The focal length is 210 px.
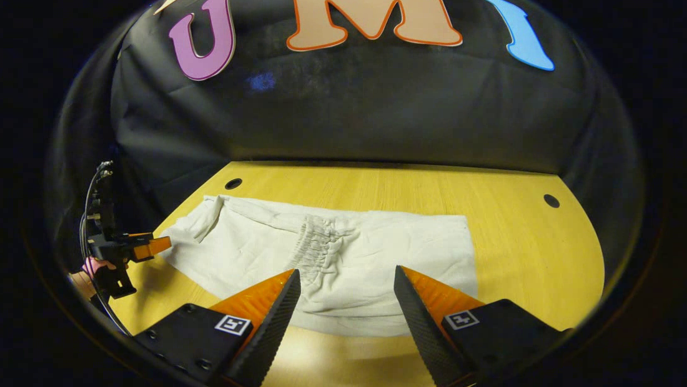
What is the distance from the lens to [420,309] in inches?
3.45

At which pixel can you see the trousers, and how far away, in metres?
(380, 258), 0.271 metres

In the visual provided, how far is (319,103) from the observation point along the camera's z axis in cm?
42.5

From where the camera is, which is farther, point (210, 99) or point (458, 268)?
point (210, 99)

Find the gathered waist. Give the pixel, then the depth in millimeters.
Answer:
(318,246), 259 millimeters

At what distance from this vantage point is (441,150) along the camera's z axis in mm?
450

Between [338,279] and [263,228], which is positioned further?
[263,228]

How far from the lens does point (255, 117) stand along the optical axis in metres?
0.482

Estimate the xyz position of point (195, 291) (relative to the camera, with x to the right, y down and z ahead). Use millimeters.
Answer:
(-278, 212, 251)

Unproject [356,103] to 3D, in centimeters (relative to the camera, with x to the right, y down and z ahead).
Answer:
(3.1, -23.1, 41.1)

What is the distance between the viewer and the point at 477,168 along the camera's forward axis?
0.463 metres

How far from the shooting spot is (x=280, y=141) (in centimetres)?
53.5

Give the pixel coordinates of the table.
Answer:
[518, 239]

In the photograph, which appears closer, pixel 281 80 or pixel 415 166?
pixel 281 80

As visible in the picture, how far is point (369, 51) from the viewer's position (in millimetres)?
311

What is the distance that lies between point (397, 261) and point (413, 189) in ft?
0.744

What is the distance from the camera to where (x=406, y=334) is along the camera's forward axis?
17.7 cm

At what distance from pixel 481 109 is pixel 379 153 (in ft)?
0.969

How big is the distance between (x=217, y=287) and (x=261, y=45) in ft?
1.896

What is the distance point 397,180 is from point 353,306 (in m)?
0.347
